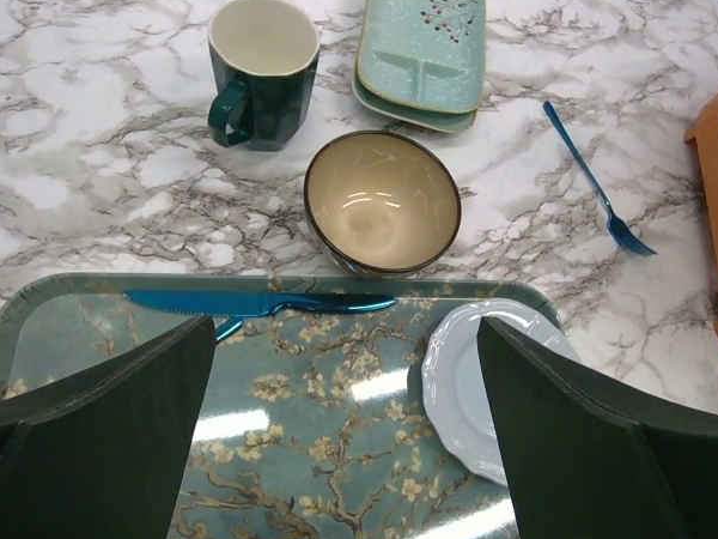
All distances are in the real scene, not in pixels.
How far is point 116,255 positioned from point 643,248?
504 millimetres

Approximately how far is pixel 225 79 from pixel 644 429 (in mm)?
363

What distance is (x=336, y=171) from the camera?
15.54 inches

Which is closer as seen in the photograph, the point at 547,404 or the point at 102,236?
the point at 547,404

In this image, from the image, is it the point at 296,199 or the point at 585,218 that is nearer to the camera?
the point at 296,199

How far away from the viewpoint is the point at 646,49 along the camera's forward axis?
2.068 feet

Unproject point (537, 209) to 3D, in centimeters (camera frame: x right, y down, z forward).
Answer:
(18.7, -6.3, 48.5)

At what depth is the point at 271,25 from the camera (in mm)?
363

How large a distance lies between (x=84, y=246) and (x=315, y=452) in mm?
246

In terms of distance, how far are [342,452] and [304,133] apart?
0.30 m

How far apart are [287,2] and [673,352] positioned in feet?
1.55

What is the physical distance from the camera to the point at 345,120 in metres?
0.48

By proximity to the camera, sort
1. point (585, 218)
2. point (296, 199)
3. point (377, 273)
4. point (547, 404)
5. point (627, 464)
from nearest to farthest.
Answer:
point (627, 464), point (547, 404), point (377, 273), point (296, 199), point (585, 218)

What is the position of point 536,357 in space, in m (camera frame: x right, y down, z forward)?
(0.040, 0.020, 0.105)

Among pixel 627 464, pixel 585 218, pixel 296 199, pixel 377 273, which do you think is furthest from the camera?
pixel 585 218

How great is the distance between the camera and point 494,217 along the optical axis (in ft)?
1.54

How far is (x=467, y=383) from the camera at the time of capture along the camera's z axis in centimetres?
38.0

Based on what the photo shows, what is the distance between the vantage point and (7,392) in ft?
1.06

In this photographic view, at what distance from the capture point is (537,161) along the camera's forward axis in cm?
51.0

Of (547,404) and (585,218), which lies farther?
(585,218)

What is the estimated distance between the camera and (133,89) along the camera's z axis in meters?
0.44

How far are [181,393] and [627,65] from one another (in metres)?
0.70

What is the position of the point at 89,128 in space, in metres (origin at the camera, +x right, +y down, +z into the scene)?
(-0.242, -0.126, 0.419)
